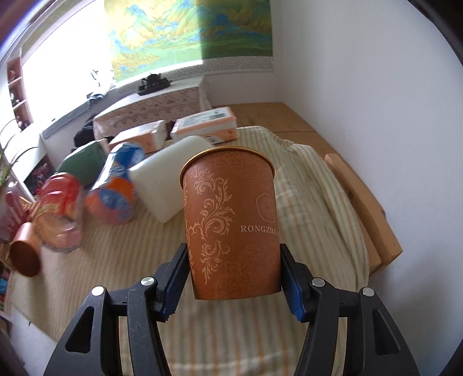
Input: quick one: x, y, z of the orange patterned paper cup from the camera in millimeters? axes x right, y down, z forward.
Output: (-2, -9, 95)
